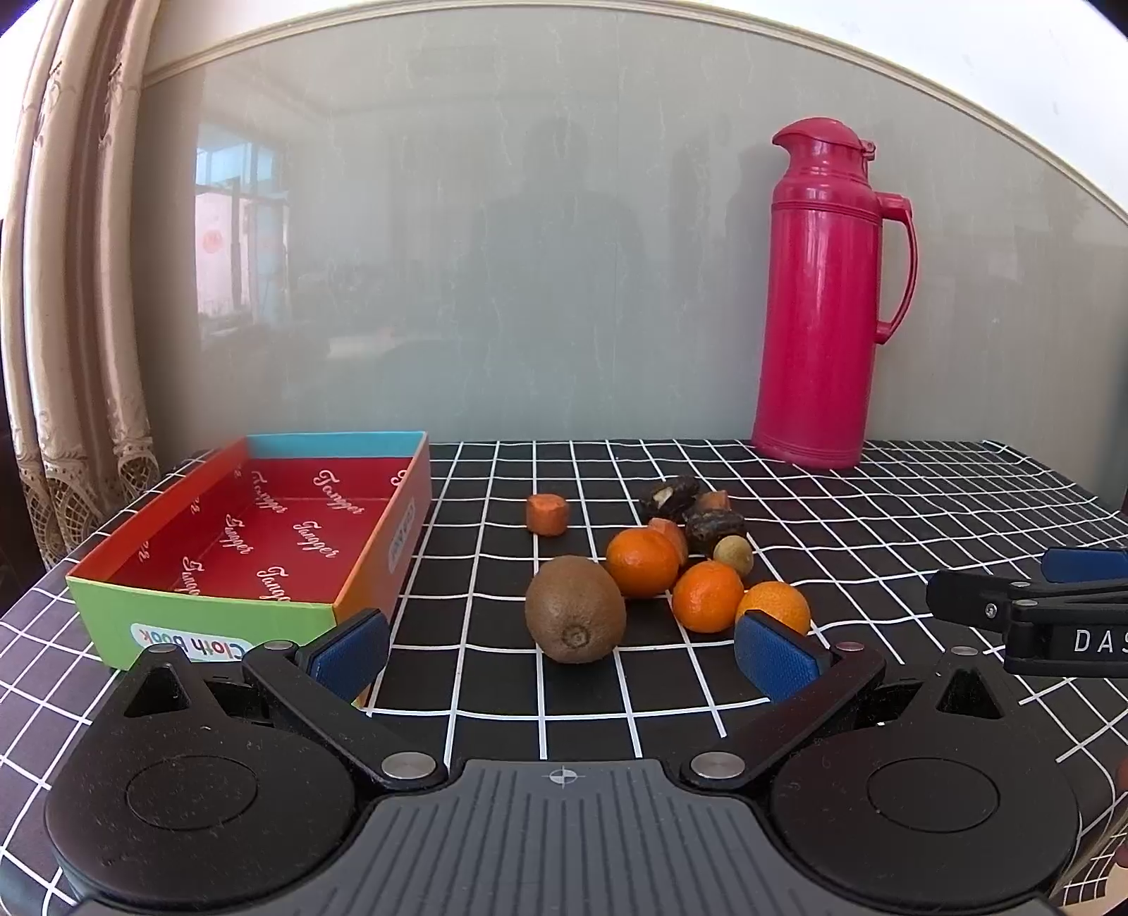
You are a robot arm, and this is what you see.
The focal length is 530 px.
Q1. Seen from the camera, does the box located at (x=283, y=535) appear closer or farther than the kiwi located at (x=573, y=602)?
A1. Farther

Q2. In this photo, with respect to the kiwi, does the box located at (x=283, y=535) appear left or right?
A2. Left

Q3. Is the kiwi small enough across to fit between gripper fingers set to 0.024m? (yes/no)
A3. No

